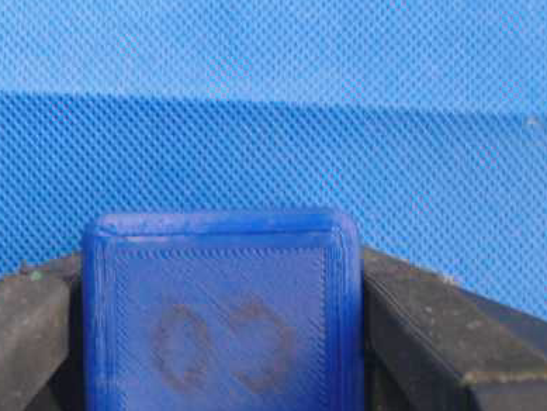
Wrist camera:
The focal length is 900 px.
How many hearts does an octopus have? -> Three hearts
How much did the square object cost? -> I can't tell its price from the photo.
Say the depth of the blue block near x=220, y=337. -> 132 millimetres.
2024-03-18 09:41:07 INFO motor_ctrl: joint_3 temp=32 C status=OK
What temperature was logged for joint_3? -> 32 °C
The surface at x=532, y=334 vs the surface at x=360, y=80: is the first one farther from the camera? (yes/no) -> No.
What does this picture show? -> A blue, square plastic-looking piece with faint dark markings sits between dark gripper fingers, in front of a textured blue fabric.
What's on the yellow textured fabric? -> The fabric is blue, not yellow.
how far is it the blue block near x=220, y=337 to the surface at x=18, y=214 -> 59 millimetres.
